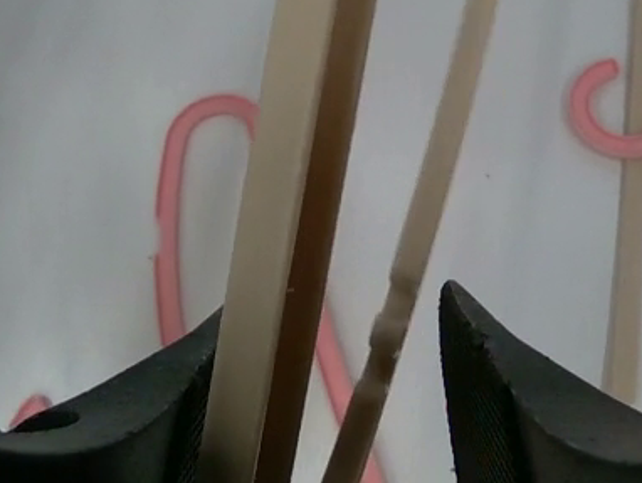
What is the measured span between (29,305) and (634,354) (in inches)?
16.15

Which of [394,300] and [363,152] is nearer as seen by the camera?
[394,300]

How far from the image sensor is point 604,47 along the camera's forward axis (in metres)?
0.48

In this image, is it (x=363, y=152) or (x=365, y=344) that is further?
(x=363, y=152)

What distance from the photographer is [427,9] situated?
50.8 centimetres

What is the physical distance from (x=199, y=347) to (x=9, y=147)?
47.5cm

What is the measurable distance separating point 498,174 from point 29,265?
1.120 ft

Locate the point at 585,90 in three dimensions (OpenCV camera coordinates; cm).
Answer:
(19.3, -11.0, 46.1)

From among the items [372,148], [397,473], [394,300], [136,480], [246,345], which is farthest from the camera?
[372,148]

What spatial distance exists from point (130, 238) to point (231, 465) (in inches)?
15.97

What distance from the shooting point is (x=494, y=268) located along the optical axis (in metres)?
0.44

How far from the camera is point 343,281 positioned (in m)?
0.45

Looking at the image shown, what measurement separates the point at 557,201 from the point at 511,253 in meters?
0.05

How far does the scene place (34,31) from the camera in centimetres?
54.8

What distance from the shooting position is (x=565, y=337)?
0.42 meters

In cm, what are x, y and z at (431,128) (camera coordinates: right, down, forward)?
(8.0, -8.2, 47.3)

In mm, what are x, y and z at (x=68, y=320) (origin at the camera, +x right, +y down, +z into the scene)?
(-174, 54, 471)

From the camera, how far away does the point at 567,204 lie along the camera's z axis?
0.45 meters

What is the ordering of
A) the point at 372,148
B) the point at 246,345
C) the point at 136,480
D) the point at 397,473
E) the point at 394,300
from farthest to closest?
the point at 372,148, the point at 394,300, the point at 397,473, the point at 246,345, the point at 136,480

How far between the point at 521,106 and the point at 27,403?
401 mm

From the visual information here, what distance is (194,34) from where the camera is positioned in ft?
1.73

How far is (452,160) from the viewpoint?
1.519 ft
